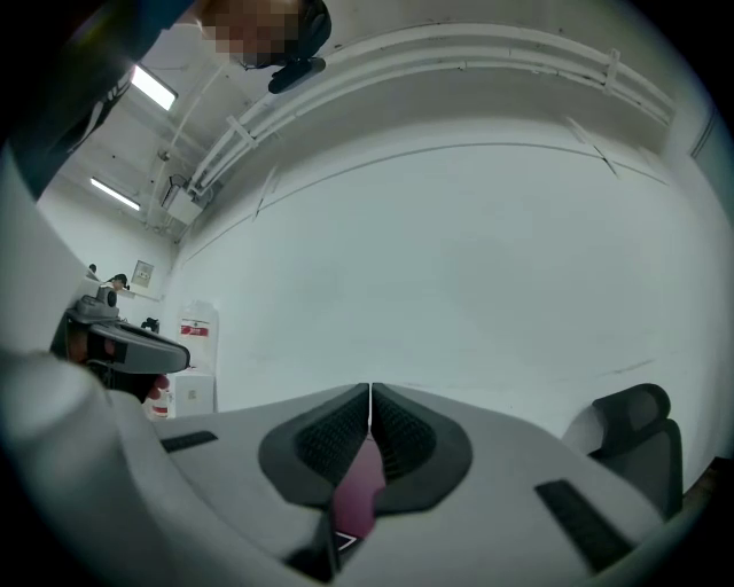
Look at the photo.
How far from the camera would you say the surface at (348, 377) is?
Roughly 56.9 cm from the viewpoint.
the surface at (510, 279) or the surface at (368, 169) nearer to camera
the surface at (510, 279)
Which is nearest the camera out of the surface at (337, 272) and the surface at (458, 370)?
the surface at (458, 370)
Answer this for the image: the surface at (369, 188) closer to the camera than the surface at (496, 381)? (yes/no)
No.
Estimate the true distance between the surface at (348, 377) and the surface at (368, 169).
roughly 104.0 cm
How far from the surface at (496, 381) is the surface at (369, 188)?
95.0 cm or so.
